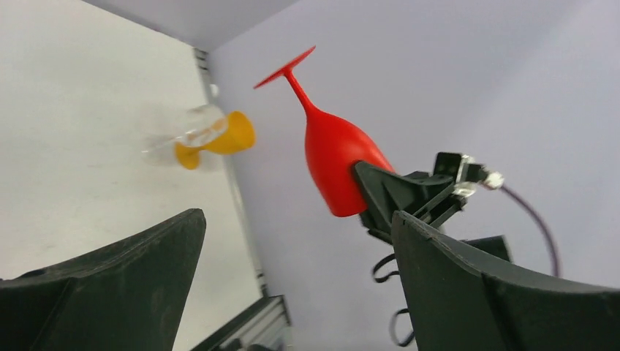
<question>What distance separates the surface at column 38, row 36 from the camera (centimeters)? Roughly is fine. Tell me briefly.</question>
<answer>The surface at column 38, row 36 sits 51 cm from the camera.</answer>
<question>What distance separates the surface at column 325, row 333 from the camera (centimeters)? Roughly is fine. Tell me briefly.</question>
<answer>The surface at column 325, row 333 sits 85 cm from the camera.</answer>
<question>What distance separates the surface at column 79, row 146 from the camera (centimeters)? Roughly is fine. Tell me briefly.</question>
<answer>The surface at column 79, row 146 sits 52 cm from the camera.</answer>
